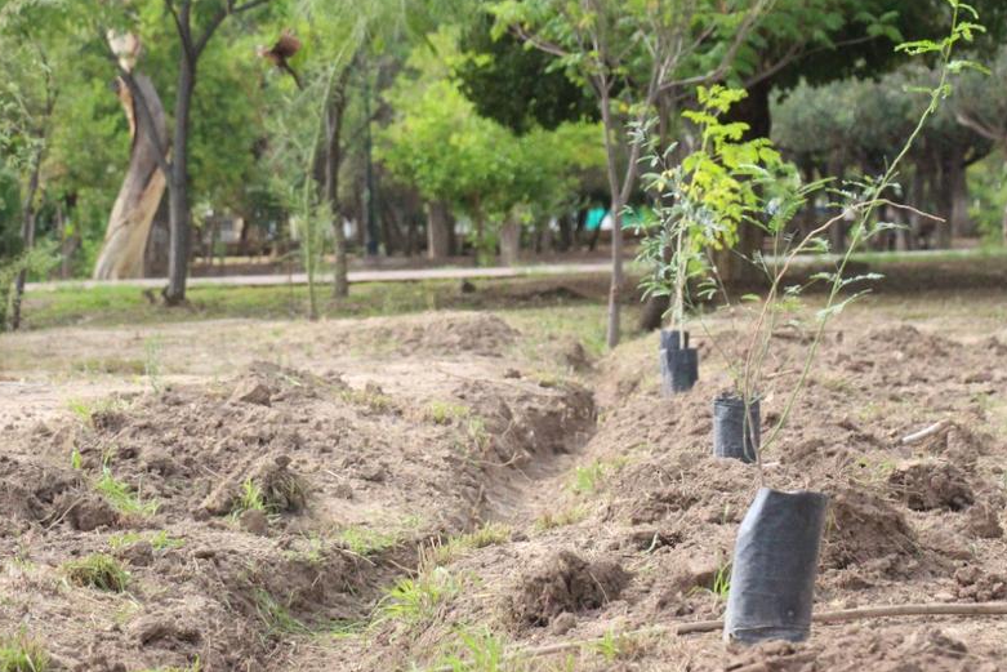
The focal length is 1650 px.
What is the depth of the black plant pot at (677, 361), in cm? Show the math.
Edges: (677, 329), (680, 393)
True span ≈ 37.2 cm
Span in the image = √((680 - 677)² + (393 - 329)²) = 64 px
Depth = focal length × true span / span in the image = 1650 × 37.2 / 64 = 959.1 cm
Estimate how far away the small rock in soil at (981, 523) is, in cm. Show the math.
Edges: (964, 528), (1003, 528)
True span ≈ 14.2 cm
Span in the image = 1003 - 964 = 39 px
Depth = focal length × true span / span in the image = 1650 × 14.2 / 39 = 600.8 cm
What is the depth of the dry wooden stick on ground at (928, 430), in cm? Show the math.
Edges: (901, 443), (950, 421)
True span ≈ 25.9 cm
Span in the image = √((950 - 901)² + (443 - 421)²) = 54 px
Depth = focal length × true span / span in the image = 1650 × 25.9 / 54 = 791.4 cm
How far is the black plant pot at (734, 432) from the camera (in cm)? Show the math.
Edges: (736, 395), (737, 460)
True span ≈ 28.1 cm
Span in the image = √((737 - 736)² + (460 - 395)²) = 65 px
Depth = focal length × true span / span in the image = 1650 × 28.1 / 65 = 713.3 cm
